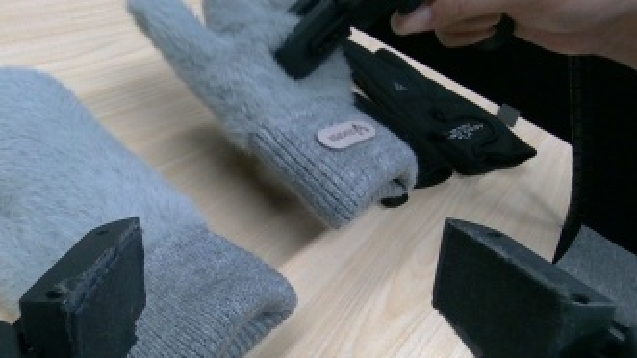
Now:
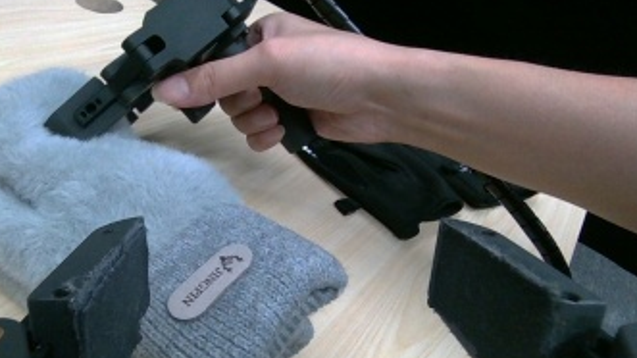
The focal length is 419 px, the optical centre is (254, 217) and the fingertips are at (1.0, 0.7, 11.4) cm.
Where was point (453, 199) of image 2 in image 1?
[442, 165]
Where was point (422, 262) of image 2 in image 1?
[411, 230]
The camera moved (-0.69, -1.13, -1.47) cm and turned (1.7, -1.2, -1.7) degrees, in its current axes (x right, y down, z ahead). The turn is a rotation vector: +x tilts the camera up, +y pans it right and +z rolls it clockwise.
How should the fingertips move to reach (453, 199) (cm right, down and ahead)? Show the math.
In image 1: (442, 165)
Lens distortion: small
Without the rotation = (442, 165) rotated by (-1.7, 1.2, 1.7) degrees = (453, 183)
Shift in y = 183 − 199 = -16 px
Pixels from centre = 183 − 217 = -34 px
Depth = (focal length × move down − pixels from centre × move ahead) ÷ shift = (419 × (-1.13) − (-34) × (-1.47)) ÷ (-16) = (-473.47 − 49.98) ÷ (-16) = -523.45 ÷ (-16) = 32.7 cm
Right of the camera = (x − centre x) × depth ÷ focal length = (453 − 254) × 32.7 ÷ 419 = 15.5 cm
Down from the camera = (y − centre y) × depth ÷ focal length = (199 − 217) × 32.7 ÷ 419 = -1.4 cm
From the fingertips = (right, down, depth) − fingertips = (15.5, -1.4, 32.7) − (1.0, 0.7, 11.4) = (14.5, -2.1, 21.3) cm
Between the fingers? no
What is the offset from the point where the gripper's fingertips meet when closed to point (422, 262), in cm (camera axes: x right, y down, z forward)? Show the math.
In image 1: (411, 230)
Lens distortion: small
Without the rotation = (411, 230) rotated by (-1.7, 1.2, 1.7) degrees = (421, 247)
Shift in y = 247 − 262 = -15 px
Pixels from centre = 247 − 217 = 30 px
Depth = (focal length × move down − pixels from centre × move ahead) ÷ shift = (419 × (-1.13) − 30 × (-1.47)) ÷ (-15) = (-473.47 − (-44.1)) ÷ (-15) = -429.37 ÷ (-15) = 28.6 cm
Right of the camera = (x − centre x) × depth ÷ focal length = (422 − 254) × 28.6 ÷ 419 = 11.5 cm
Down from the camera = (y − centre y) × depth ÷ focal length = (262 − 217) × 28.6 ÷ 419 = 3.1 cm
From the fingertips = (right, down, depth) − fingertips = (11.5, 3.1, 28.6) − (1.0, 0.7, 11.4) = (10.5, 2.4, 17.2) cm
Between the fingers? no
